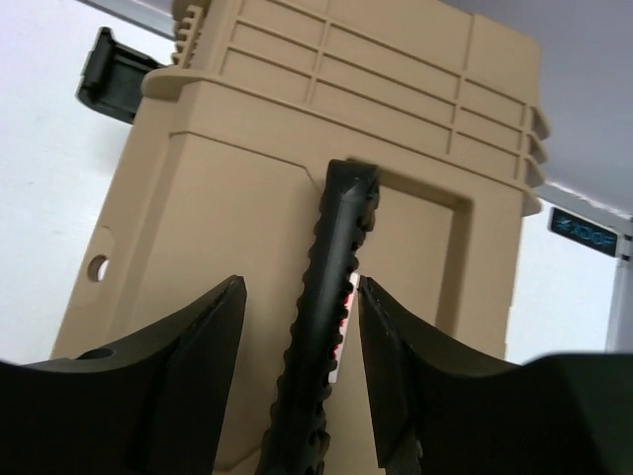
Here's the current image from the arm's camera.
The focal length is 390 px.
**from the fingertips to the ribbed black handle, what's the x, y, z offset in inches? axes are x right, y down, z forward.**
(-0.1, 2.2, -0.4)

**Could you estimate how far the black latch is from the gripper's fingertips in each direction? Please give signed x, y, z in inches, where the axes are x right, y down, z forward.**
(-5.0, -5.2, 4.2)

